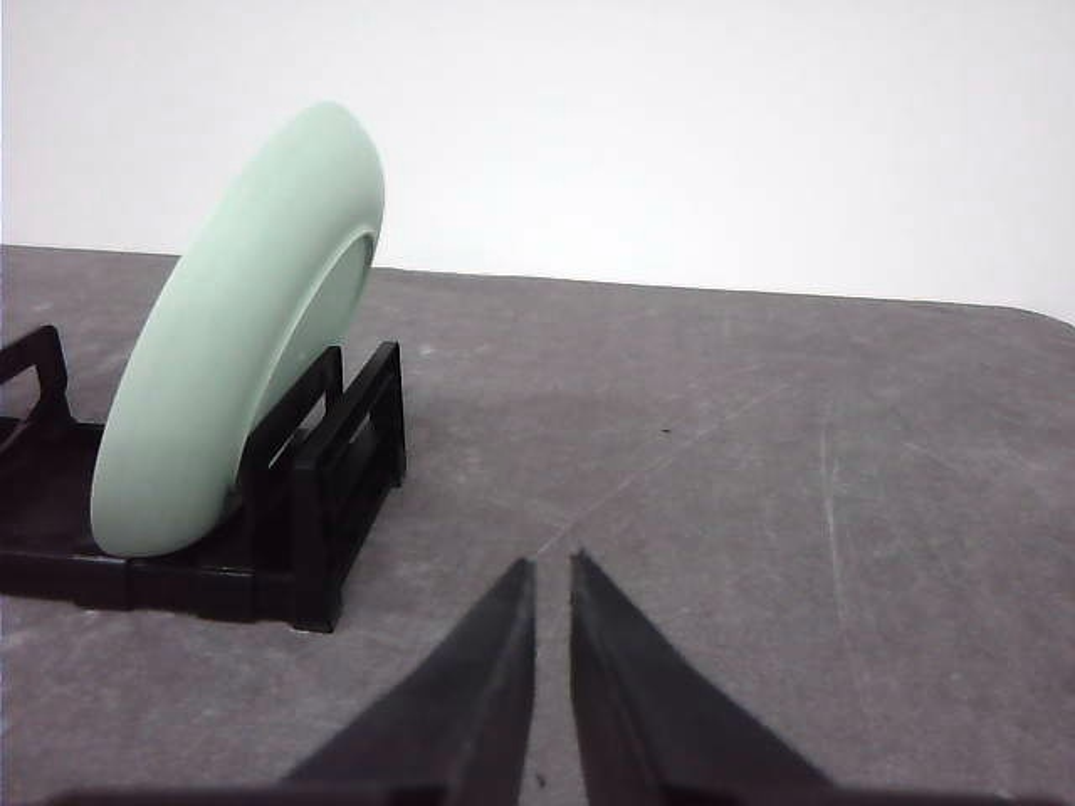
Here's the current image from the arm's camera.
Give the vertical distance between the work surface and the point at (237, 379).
0.114 m
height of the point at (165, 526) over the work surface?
0.060 m
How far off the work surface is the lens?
0.224 m
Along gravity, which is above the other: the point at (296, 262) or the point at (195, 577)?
the point at (296, 262)
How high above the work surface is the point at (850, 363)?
0.000 m
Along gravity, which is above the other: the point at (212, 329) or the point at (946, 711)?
the point at (212, 329)
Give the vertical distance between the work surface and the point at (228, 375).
0.117 m
